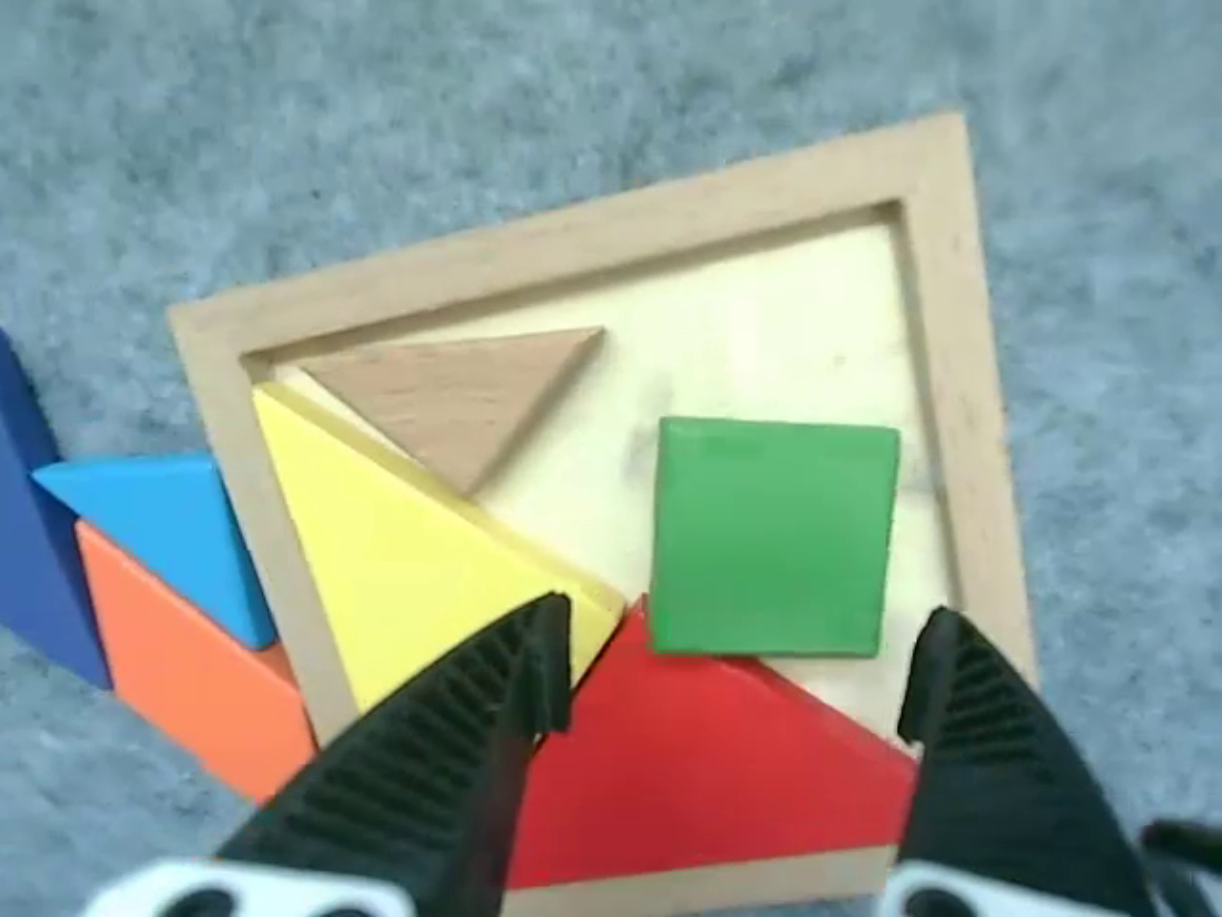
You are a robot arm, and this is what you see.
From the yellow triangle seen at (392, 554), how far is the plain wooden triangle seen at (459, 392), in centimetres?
I'd say 3.0 centimetres.
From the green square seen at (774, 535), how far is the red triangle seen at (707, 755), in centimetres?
I'd say 4.1 centimetres.
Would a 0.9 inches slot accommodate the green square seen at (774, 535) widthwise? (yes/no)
no
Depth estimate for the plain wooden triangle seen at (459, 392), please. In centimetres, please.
Looks like 13.2 centimetres.
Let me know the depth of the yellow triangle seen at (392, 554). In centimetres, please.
Approximately 14.0 centimetres.
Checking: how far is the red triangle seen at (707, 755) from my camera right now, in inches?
I'd estimate 5.6 inches.
